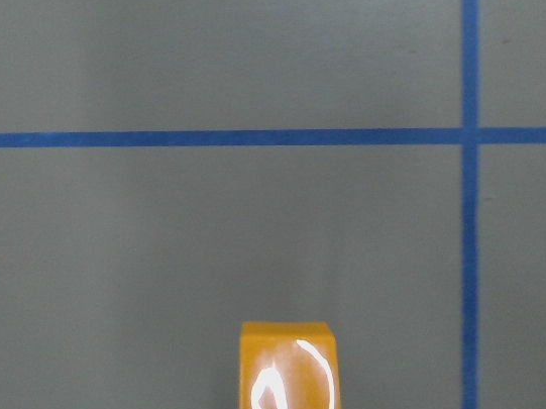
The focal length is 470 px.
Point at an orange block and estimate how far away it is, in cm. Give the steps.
Pixel: (291, 402)
Endpoints: (240, 385), (338, 385)
Size in the image = 338 - 240 = 98 px
Physical size ≈ 3.1 cm
Distance = focal length × physical size / size in the image = 470 × 3.1 / 98 = 14.9 cm
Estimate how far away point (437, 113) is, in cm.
28.2
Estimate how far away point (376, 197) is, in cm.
28.8
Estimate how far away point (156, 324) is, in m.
0.304
